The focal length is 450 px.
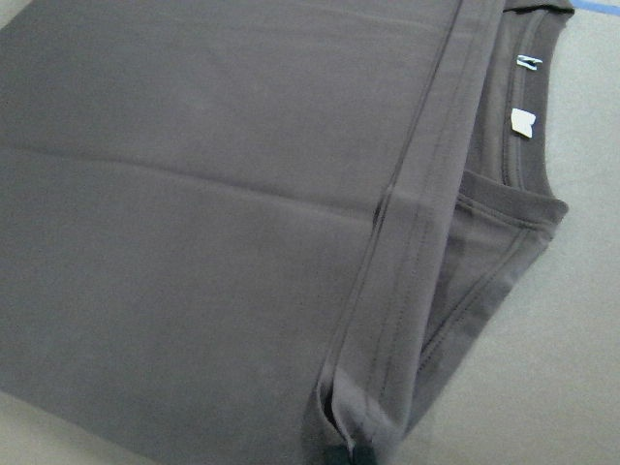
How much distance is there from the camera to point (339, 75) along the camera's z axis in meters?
0.280

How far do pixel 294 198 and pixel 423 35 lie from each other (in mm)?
156

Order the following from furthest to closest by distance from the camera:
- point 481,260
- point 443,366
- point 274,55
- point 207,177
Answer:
point 274,55
point 207,177
point 481,260
point 443,366

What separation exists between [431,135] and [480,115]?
0.115ft

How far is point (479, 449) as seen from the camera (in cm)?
17.6

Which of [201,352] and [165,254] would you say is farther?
[165,254]

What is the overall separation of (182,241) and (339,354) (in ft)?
0.308

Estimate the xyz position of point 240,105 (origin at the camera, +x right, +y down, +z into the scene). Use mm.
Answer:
(-42, -75, 267)

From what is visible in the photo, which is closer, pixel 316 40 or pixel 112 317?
pixel 112 317

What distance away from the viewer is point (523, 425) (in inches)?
7.12

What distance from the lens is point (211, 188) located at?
23.6cm

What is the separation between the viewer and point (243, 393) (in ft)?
0.605

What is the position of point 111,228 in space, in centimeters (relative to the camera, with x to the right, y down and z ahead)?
(-9.9, -0.1, 22.3)

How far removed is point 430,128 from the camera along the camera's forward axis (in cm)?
25.7

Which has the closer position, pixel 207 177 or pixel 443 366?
pixel 443 366

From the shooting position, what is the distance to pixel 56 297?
0.204m

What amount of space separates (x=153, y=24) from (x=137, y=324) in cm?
21.0

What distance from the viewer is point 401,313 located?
7.68 inches

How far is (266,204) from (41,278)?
0.111 metres

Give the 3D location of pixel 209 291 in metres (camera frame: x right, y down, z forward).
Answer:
(-0.047, 0.028, 0.207)

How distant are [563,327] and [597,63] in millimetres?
191

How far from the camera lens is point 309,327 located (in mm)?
199

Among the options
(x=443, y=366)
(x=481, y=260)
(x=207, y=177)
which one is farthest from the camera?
(x=207, y=177)
